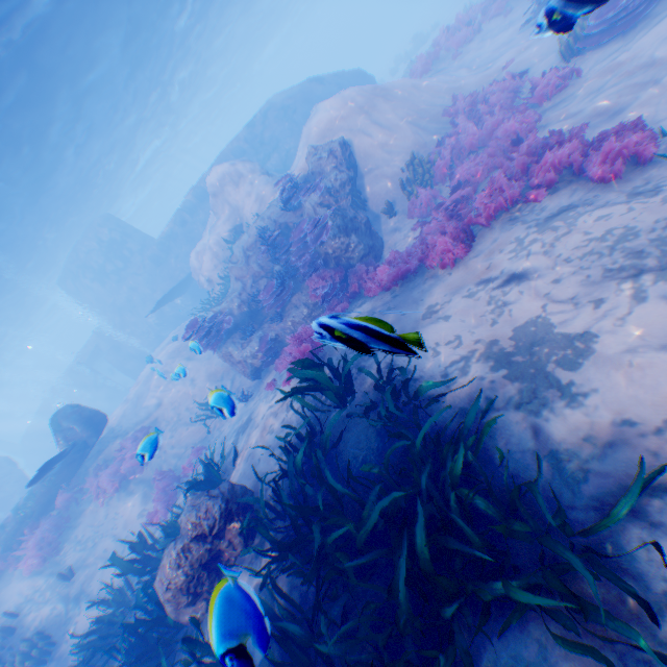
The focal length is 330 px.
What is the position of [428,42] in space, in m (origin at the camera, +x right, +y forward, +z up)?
(8.60, 30.06, 26.26)

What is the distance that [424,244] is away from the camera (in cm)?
731

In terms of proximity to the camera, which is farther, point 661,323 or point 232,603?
point 661,323

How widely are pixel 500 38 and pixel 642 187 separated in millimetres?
14550

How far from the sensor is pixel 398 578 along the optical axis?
10.4 feet

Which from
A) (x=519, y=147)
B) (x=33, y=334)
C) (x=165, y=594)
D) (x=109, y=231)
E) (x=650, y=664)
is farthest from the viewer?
(x=33, y=334)

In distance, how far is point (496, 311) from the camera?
5309 millimetres

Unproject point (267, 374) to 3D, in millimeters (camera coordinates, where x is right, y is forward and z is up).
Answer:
(-2307, 11625, -1435)

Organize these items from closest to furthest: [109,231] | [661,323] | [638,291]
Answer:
[661,323]
[638,291]
[109,231]

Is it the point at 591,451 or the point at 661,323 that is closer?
the point at 591,451

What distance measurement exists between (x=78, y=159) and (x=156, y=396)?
1817cm

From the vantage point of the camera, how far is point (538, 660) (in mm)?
2785

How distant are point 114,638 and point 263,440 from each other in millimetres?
5921

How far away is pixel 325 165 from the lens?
12.0 metres

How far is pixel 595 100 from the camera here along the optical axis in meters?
7.77

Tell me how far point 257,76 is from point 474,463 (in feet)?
228

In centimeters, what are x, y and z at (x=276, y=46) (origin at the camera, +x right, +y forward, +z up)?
(-869, 5100, 4391)

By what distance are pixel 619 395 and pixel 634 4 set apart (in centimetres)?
1104

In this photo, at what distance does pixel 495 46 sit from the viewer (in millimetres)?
14469

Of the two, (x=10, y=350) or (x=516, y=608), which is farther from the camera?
(x=10, y=350)

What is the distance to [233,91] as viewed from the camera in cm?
4762

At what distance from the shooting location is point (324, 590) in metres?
4.08

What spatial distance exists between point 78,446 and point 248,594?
14390mm
